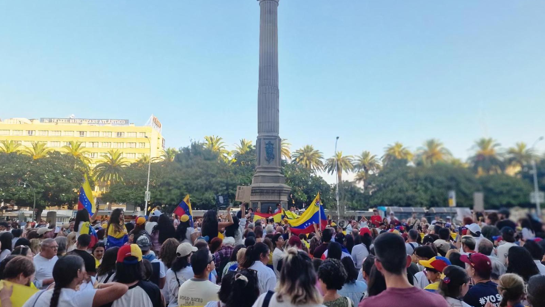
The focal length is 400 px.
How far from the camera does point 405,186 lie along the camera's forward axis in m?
2.85

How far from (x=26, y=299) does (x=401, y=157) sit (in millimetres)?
3783

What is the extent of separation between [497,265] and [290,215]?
40.2 feet

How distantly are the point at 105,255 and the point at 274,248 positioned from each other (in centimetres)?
372

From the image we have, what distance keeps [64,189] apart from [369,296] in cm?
5621

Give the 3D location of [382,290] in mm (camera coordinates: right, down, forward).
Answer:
(959, 1198, 3534)

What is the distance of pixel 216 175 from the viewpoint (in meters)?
48.6

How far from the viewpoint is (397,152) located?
2.72 m

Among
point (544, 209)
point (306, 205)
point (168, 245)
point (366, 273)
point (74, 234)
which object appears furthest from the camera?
point (306, 205)

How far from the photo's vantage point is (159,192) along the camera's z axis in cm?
4843

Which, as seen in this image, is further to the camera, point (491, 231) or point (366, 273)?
point (491, 231)

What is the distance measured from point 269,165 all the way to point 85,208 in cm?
1794

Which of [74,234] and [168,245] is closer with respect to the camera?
[168,245]

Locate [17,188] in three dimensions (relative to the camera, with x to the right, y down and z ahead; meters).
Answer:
(-31.37, 4.30, 49.26)

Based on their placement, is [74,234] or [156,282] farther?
[74,234]

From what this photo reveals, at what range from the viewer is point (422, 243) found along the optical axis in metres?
9.31

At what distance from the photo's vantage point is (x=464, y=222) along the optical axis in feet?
19.9

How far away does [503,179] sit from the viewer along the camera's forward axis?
7.00 ft

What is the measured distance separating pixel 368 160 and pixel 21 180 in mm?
57152

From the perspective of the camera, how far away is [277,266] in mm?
7061

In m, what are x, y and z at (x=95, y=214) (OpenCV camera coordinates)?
(-5.59, 1.91, 12.67)

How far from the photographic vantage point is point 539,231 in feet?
7.24

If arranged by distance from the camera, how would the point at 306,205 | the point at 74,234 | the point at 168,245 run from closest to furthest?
the point at 168,245, the point at 74,234, the point at 306,205
